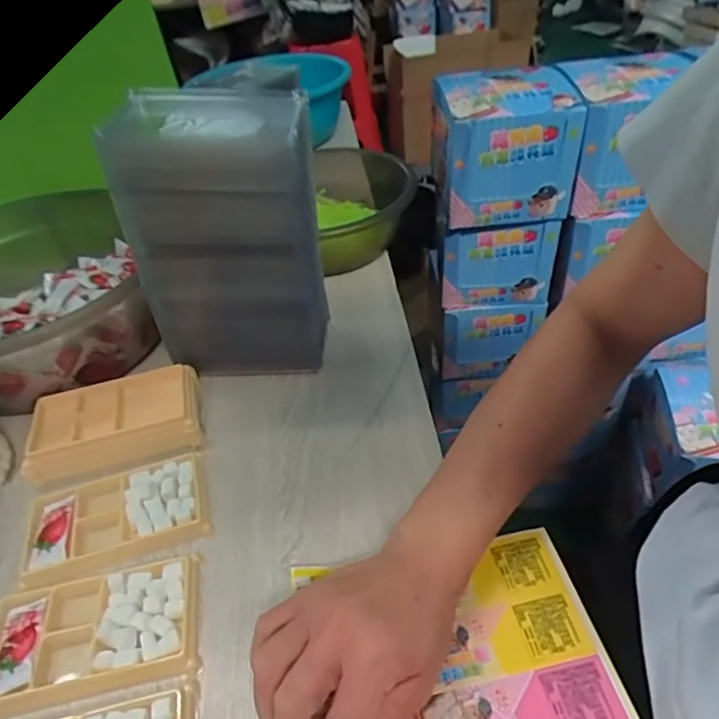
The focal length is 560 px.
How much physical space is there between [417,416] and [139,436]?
23.4 centimetres

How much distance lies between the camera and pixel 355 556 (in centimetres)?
39.0

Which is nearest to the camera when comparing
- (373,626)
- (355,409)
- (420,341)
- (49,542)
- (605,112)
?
(373,626)

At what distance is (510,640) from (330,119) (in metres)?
0.87

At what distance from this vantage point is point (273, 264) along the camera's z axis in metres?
0.45

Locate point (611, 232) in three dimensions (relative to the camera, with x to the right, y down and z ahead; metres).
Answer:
(0.312, -0.157, 0.694)

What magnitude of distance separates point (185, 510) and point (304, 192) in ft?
0.83

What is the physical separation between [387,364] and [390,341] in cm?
3.9

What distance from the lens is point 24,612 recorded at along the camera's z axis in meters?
0.37

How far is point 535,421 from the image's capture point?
36.5 cm

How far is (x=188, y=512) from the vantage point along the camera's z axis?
41.6 centimetres

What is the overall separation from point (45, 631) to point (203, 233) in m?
0.29

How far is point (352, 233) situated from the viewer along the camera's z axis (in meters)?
0.59

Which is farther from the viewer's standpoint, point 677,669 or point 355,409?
point 355,409

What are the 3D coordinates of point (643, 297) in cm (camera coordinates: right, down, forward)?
(17.5, -3.8, 34.5)

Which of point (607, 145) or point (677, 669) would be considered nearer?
point (677, 669)

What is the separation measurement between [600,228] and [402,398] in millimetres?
375

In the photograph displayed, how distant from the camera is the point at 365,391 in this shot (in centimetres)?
51.9

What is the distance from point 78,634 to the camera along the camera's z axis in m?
0.36

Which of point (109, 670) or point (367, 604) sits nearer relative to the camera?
point (367, 604)

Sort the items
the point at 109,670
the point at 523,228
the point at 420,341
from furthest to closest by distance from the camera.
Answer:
1. the point at 420,341
2. the point at 523,228
3. the point at 109,670

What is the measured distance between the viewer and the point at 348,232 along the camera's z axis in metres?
0.59

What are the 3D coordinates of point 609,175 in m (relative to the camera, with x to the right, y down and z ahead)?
(0.296, -0.217, 0.662)
